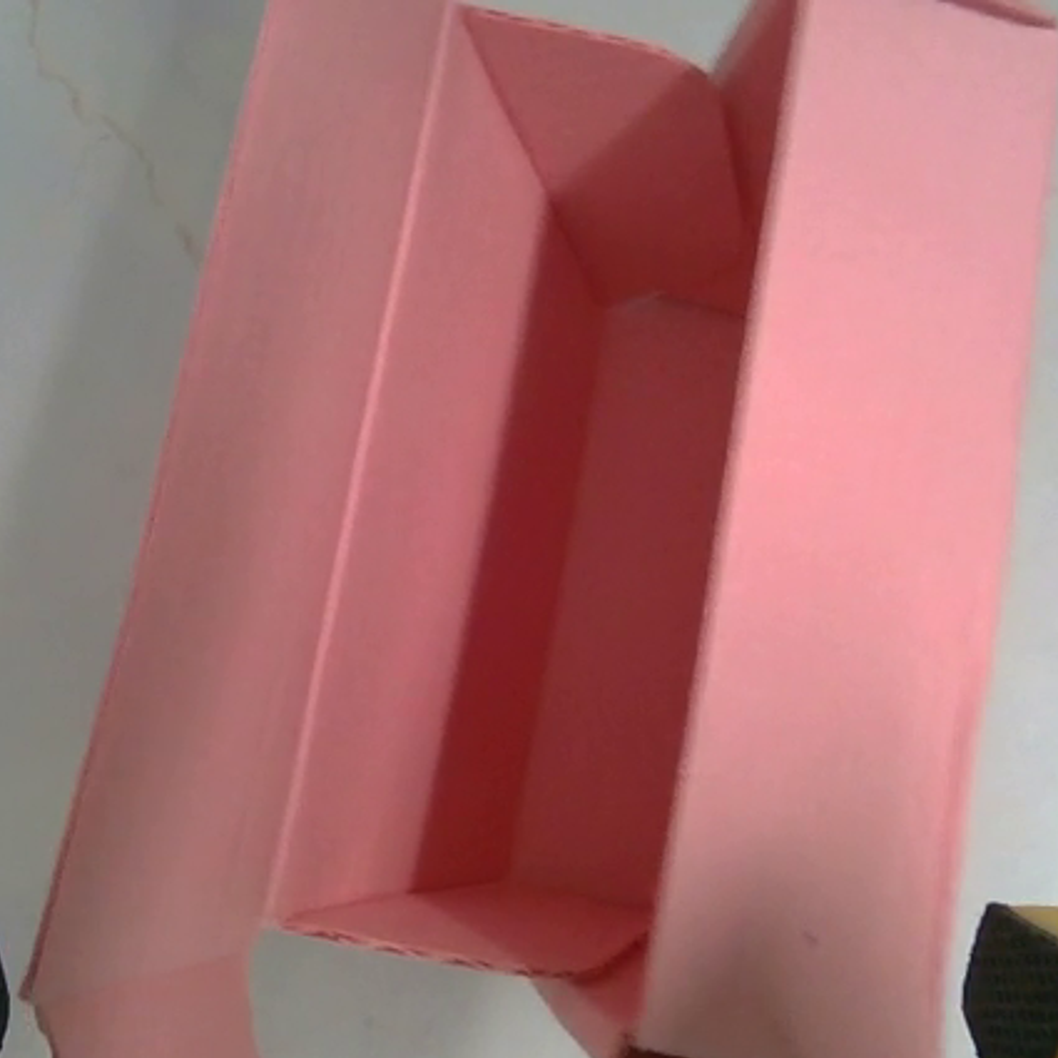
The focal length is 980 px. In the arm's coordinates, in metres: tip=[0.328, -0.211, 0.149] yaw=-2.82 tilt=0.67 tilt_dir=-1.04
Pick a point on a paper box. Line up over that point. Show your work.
Paper box: at (558, 633)
Spot straight below the gripper: (580, 865)
Error right in the picture ≈ -0.004 m
Error up in the picture ≈ 0.052 m
Picture right, in the arm's axes = (cos(yaw), sin(yaw)) = (cos(-2.82), sin(-2.82)) = (-0.949, -0.316)
Picture up, in the arm's axes = (-sin(yaw), cos(yaw)) = (0.316, -0.949)
Move = error right × picture right + error up × picture up = -0.004 × (-0.949, -0.316) + 0.052 × (0.316, -0.949) = (0.020, -0.048) m
Target = tip + move = (0.328, -0.211) + (0.020, -0.048) = (0.348, -0.259) m
Distance to move = √(0.020² + (-0.048)²) = 0.052 m
Lined up before moving (within 0.02 m)? 0.052 ≥ 0.02, so no
